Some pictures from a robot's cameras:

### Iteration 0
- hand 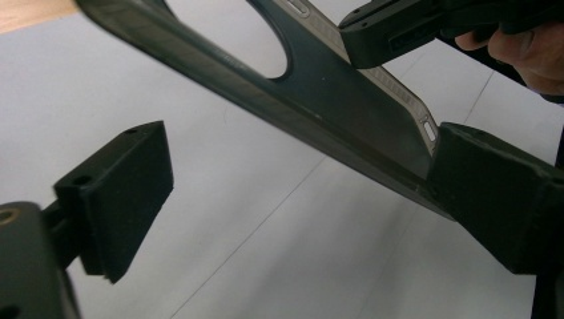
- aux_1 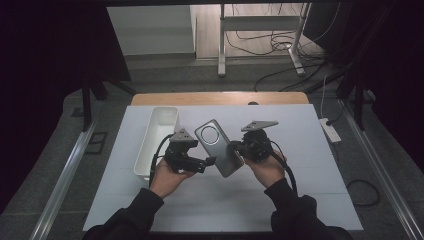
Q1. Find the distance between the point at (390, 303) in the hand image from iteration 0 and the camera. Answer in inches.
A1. 8.1in

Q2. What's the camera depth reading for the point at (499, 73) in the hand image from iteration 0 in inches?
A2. 16.4in


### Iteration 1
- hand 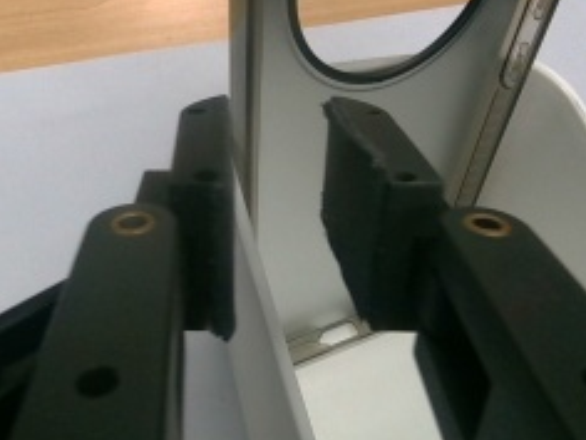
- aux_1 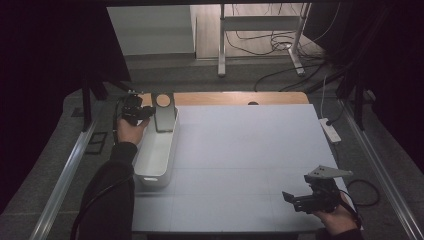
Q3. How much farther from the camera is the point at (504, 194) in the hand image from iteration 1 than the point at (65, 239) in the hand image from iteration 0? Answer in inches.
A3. 4.3in

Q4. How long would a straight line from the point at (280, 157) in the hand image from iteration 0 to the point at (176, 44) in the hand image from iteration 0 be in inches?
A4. 7.7in

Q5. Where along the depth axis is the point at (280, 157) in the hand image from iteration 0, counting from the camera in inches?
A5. 10.1in

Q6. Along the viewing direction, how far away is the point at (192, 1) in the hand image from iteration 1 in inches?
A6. 11.2in

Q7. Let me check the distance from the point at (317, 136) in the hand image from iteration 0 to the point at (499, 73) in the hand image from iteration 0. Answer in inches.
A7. 18.4in

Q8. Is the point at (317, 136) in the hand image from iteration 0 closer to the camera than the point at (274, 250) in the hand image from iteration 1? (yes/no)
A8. yes

